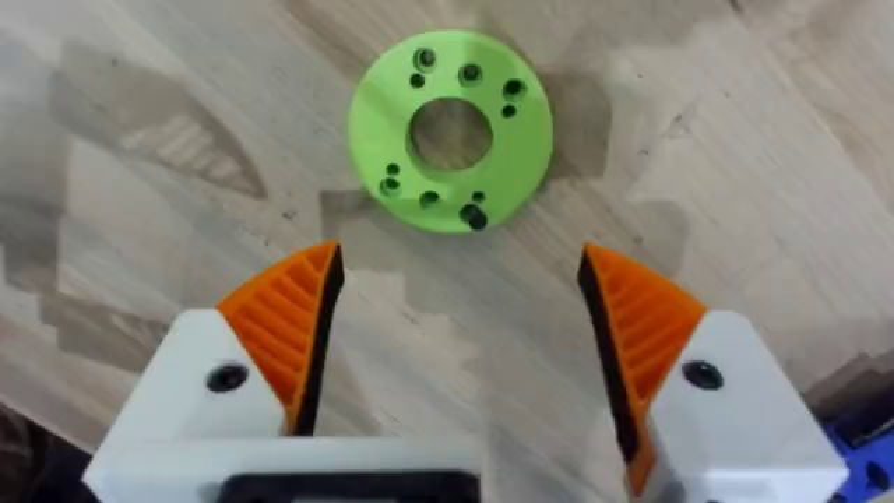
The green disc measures 8.7 cm across.
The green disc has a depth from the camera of 20.6 cm.
